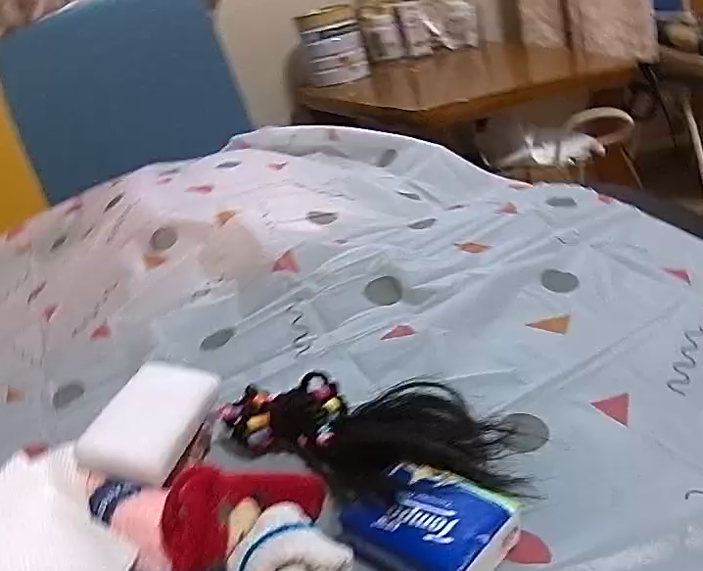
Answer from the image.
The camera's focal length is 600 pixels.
Q1. What is the range offset of point x=234, y=37 behind point x=297, y=367?
A1. 809 millimetres

Q2. How big is the depth gap between point x=49, y=180 and point x=553, y=567?
A2. 644 millimetres

Q3. How far back from the lens is point x=207, y=299?
A3. 517 millimetres

Q4. Depth estimate for point x=572, y=294, please.
A4. 435 millimetres

Q5. Estimate how far from the lens point x=268, y=11 is.
A5. 1236 millimetres

Q6. Now find how far point x=572, y=294 is from point x=49, y=180.
A6. 812 millimetres

